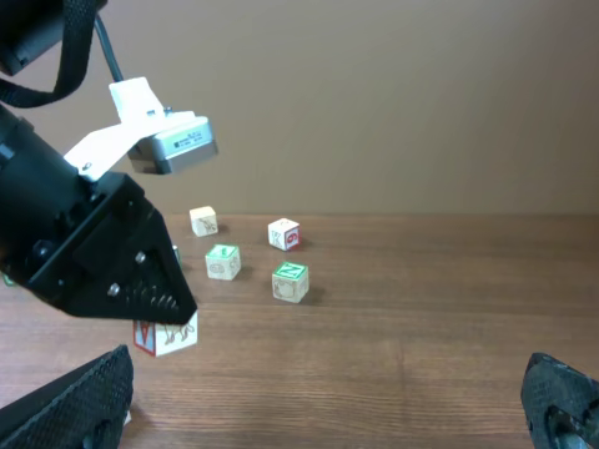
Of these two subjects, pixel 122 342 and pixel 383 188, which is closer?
pixel 122 342

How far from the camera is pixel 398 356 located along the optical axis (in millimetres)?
353

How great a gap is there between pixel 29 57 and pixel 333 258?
0.381 meters

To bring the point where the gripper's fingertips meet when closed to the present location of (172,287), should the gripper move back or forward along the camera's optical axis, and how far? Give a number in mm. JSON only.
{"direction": "forward", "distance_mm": 150}

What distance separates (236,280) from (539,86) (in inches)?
19.24

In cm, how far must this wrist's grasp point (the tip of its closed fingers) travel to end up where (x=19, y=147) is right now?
17.1

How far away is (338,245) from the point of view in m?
0.545

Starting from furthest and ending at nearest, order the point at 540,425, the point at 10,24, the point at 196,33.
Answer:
1. the point at 196,33
2. the point at 10,24
3. the point at 540,425

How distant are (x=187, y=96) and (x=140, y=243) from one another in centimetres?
42.1

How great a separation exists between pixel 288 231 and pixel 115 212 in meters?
0.339

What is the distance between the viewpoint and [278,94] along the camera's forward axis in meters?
0.571

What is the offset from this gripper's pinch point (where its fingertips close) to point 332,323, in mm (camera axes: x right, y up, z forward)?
(27, -63, 304)

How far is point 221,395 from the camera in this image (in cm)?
32.4

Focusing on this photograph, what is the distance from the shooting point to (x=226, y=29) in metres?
0.540

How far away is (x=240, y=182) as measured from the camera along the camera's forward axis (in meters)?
0.631

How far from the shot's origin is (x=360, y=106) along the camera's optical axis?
0.571 m

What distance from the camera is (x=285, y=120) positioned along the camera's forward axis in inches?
23.07

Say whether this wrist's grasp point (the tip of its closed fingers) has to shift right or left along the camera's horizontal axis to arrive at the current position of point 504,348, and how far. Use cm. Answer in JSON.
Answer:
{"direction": "right", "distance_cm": 18.0}

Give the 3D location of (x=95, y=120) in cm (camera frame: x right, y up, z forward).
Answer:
(-29.4, 15.1, 60.3)

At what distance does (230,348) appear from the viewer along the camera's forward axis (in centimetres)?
37.2

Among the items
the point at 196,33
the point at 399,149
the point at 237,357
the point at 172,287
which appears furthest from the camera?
the point at 399,149

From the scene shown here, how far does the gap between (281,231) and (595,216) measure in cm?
49.7

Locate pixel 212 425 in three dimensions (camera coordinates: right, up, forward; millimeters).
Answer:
(-63, -147, 300)

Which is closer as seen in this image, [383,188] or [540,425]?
[540,425]

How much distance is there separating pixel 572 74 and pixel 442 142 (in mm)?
196

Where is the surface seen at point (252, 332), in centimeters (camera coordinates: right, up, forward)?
(-4.4, -10.3, 39.1)
